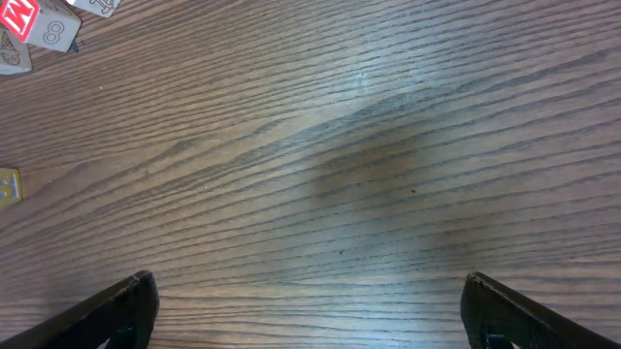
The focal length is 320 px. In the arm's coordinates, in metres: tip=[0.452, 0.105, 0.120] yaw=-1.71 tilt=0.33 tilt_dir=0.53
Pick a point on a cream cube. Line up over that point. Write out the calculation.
Cream cube: at (16, 52)
Spot straight below the gripper: (346, 194)
Offset right in the picture ≈ -0.274 m
Offset up in the picture ≈ 0.102 m
Picture right, in the arm's axes = (cos(yaw), sin(yaw)) = (cos(-1.71), sin(-1.71)) = (-0.139, -0.990)
Picture up, in the arm's axes = (-sin(yaw), cos(yaw)) = (0.990, -0.139)
Move = offset right * picture right + offset up * picture up = -0.274 * (-0.139, -0.990) + 0.102 * (0.990, -0.139) = (0.139, 0.257) m
New position = tip + move = (0.452, 0.105) + (0.139, 0.257) = (0.591, 0.362) m
Length of the move = sqrt(0.139^2 + 0.257^2) = 0.292 m
Lined up before moving (within 0.02 m)? 0.292 >= 0.02, so no
